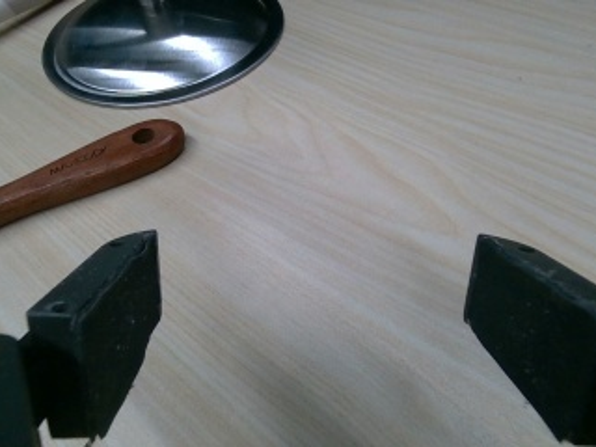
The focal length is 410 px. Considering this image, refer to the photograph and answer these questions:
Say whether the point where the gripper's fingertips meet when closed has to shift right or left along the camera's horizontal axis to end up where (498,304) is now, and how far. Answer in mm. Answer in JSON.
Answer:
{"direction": "right", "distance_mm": 40}

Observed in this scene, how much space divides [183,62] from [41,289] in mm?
139

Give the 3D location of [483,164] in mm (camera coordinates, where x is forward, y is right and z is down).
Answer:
(179, 79, -25)

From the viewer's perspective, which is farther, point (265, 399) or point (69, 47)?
point (69, 47)

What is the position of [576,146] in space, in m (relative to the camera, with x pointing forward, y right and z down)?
(0.183, 0.121, -0.034)

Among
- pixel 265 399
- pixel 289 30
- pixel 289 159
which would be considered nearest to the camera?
pixel 265 399

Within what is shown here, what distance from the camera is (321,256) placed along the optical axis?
15.5 cm

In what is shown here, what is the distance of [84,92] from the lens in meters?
0.211

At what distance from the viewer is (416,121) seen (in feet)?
0.640

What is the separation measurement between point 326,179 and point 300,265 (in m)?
0.043

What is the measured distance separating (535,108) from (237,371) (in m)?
0.180

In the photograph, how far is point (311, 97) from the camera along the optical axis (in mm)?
207

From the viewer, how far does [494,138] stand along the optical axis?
18.8cm

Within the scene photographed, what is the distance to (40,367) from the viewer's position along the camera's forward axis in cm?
5.8

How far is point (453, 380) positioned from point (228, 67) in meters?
0.183

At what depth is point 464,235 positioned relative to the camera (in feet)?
0.521

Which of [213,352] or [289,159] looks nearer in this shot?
[213,352]

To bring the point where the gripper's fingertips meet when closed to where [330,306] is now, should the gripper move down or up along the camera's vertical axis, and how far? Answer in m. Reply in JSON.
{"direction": "down", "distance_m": 0.023}

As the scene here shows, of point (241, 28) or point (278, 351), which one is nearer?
point (278, 351)

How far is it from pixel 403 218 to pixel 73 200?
0.459 feet

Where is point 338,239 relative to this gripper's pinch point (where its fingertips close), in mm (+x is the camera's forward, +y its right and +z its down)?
(46, 13, 0)

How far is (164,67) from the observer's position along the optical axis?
218 millimetres

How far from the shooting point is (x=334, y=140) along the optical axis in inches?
7.46

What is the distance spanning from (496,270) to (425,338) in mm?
56

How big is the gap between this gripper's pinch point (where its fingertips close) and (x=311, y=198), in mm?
60

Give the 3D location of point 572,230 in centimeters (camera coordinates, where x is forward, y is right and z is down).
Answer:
(15.9, 10.4, 0.2)

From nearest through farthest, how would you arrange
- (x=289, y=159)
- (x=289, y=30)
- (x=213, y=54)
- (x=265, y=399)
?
(x=265, y=399)
(x=289, y=159)
(x=213, y=54)
(x=289, y=30)
